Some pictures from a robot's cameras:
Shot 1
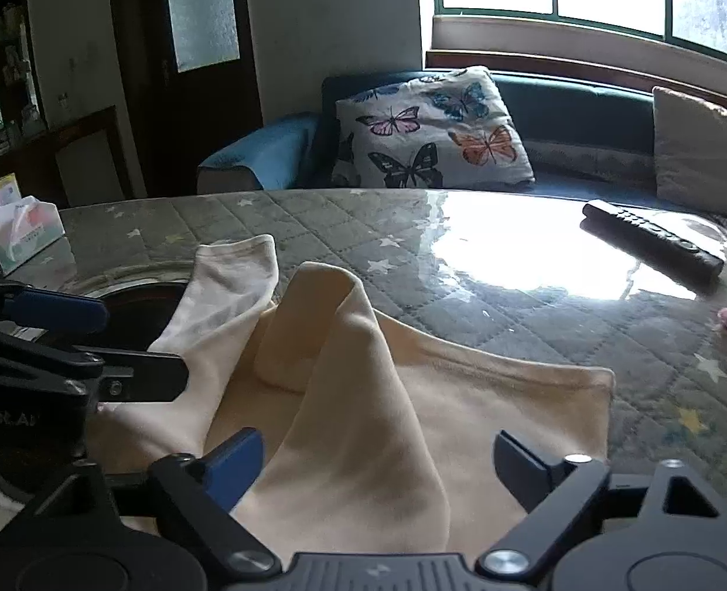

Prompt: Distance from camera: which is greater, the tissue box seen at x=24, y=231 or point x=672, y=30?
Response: Point x=672, y=30.

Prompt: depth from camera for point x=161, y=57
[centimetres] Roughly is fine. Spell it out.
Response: Two hundred twelve centimetres.

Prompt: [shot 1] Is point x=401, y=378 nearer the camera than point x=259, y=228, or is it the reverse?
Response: Point x=401, y=378.

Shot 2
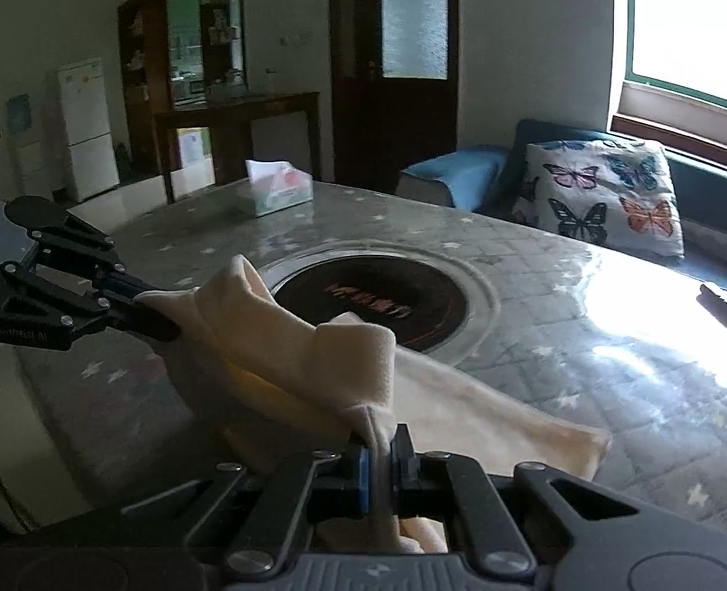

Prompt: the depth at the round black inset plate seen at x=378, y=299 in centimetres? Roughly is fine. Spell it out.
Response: Fifty-one centimetres.

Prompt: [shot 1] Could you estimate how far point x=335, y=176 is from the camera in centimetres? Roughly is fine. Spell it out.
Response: One hundred fifty-three centimetres.

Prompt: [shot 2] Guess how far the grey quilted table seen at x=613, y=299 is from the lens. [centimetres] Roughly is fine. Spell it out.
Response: Forty-nine centimetres.

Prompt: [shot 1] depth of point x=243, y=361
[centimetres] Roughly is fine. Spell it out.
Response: Twenty-five centimetres.

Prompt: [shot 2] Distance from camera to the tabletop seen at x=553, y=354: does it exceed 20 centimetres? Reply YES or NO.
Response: YES.

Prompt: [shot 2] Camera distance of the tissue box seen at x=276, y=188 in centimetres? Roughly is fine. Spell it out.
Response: Seventy-seven centimetres.

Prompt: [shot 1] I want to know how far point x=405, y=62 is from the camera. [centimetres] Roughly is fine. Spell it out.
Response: One hundred seventy-one centimetres.

